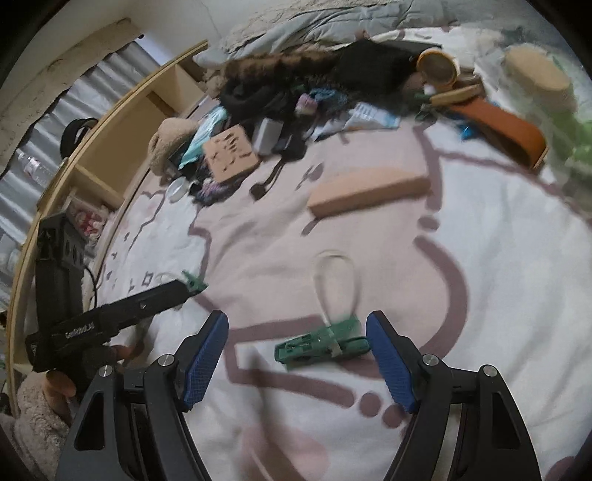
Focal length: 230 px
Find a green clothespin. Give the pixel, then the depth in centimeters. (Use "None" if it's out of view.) 194,283, 21.4 cm
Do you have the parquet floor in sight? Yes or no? no
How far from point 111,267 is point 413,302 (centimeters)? Around 55.3 cm, point to point.
